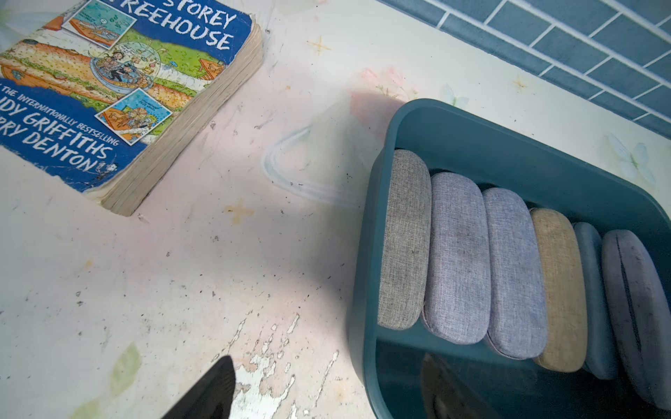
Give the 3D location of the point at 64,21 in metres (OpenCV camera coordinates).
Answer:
(-0.212, -0.151, 0.189)

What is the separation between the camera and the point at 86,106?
0.174 m

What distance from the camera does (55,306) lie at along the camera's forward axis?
16.5 cm

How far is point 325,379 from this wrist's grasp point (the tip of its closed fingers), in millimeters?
127

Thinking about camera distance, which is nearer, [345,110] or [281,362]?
[281,362]

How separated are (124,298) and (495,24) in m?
0.572

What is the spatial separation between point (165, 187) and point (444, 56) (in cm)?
39.3

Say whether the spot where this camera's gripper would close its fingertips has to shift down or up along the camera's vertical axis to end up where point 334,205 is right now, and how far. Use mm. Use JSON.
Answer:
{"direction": "up", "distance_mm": 65}

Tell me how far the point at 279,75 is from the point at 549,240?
0.333 meters

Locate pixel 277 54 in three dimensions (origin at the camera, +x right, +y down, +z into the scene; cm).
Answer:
(-5.9, -17.8, 26.7)

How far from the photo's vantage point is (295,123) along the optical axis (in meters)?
0.251

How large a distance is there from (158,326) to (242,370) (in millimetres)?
71

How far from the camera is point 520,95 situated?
0.367 metres

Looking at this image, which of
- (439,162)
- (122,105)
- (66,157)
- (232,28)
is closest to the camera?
(66,157)

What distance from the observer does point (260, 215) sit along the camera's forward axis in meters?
0.218

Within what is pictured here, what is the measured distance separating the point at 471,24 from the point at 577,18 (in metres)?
0.141

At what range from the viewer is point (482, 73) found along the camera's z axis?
1.169 feet

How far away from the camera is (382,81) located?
298 millimetres

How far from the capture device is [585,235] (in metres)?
0.261

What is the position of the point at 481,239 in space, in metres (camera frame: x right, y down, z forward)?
(0.145, 0.016, 0.223)

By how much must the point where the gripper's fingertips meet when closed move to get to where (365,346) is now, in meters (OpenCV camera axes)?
(0.021, 0.020, 0.045)

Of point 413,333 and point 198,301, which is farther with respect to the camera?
point 413,333

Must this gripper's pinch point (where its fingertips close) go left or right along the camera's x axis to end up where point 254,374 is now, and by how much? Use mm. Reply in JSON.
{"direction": "left", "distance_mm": 59}

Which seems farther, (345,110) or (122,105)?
(345,110)

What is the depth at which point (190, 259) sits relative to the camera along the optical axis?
0.637 ft

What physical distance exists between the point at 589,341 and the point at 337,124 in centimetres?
32.5

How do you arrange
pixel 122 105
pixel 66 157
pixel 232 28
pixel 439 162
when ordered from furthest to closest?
pixel 439 162
pixel 232 28
pixel 122 105
pixel 66 157
